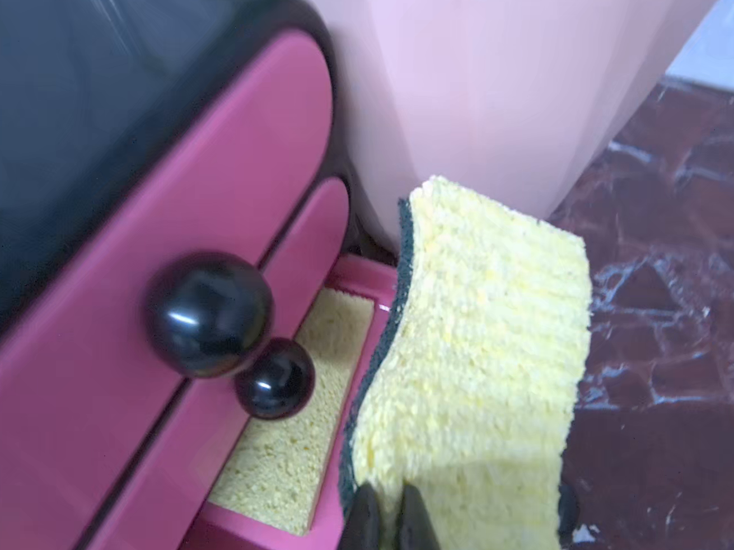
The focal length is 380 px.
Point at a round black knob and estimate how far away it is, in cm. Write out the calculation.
Location: (207, 299)
Endpoints: (177, 261), (239, 364)
Size in the image = √((239 − 177)² + (364 − 261)²) = 120 px
Physical size ≈ 2.7 cm
Depth = focal length × physical size ÷ size in the image = 380 × 2.7 ÷ 120 = 8.6 cm
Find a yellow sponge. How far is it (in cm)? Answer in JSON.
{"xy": [267, 485], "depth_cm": 18.7}
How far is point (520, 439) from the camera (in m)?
0.11
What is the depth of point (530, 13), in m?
0.11
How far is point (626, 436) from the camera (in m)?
0.22
